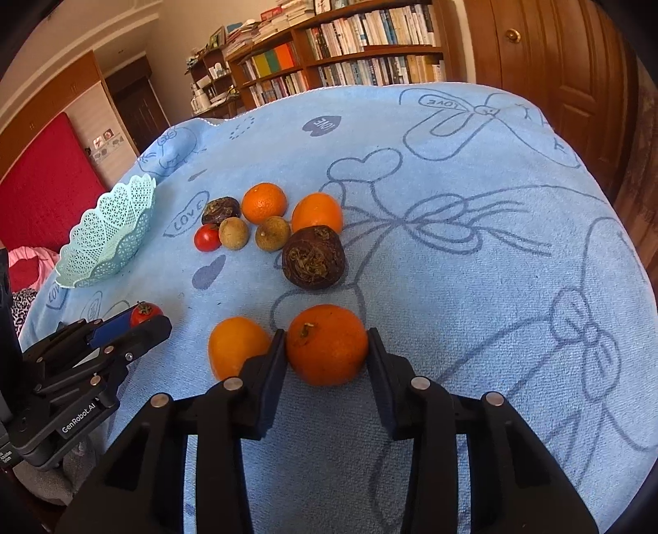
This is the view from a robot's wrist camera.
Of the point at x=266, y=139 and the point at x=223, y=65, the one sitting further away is the point at x=223, y=65.
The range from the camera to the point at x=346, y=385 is 118 mm.
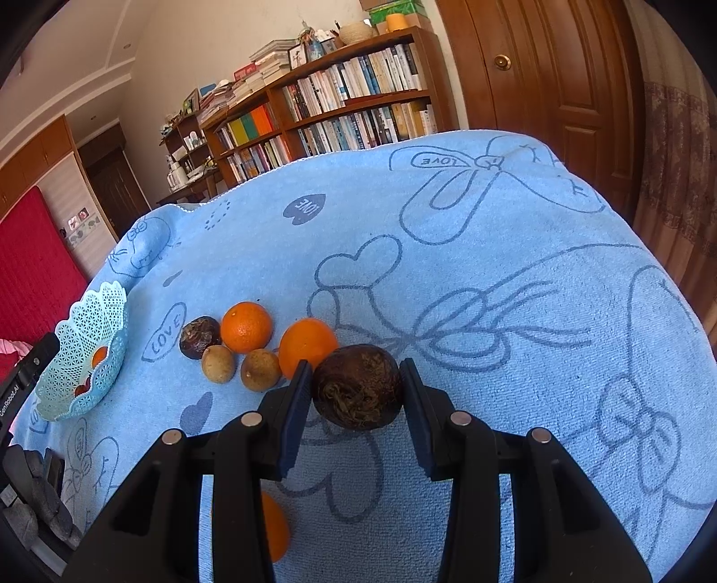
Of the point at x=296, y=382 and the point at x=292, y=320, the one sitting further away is the point at x=292, y=320.
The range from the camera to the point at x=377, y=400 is 100 mm.
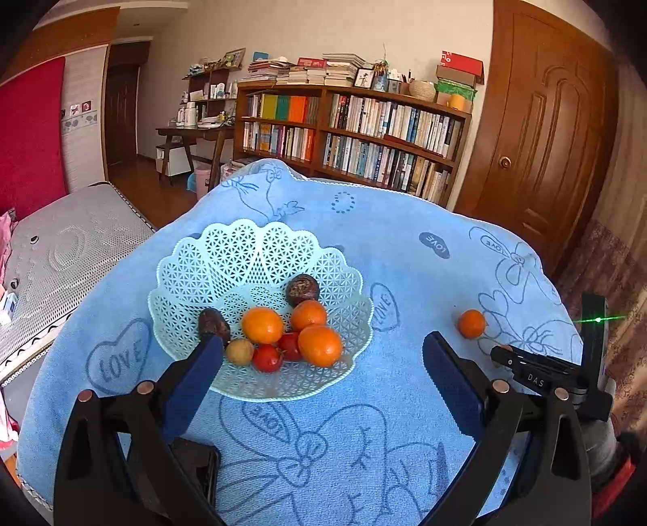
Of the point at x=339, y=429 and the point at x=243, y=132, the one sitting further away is the point at x=243, y=132.
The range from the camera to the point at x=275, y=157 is 1623 mm.
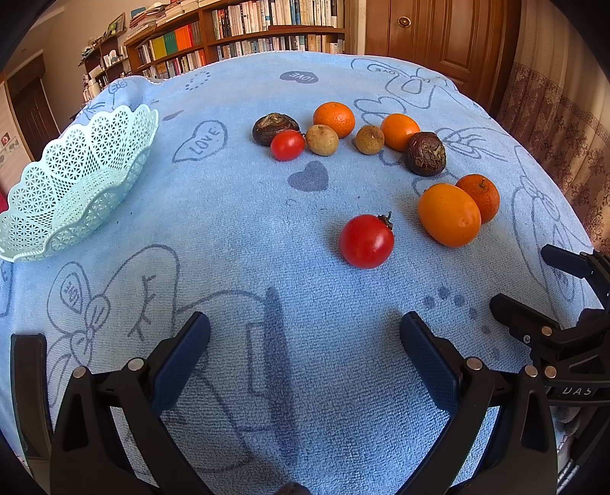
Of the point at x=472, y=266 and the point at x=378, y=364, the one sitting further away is the point at x=472, y=266.
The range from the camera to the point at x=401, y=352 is 99 mm.
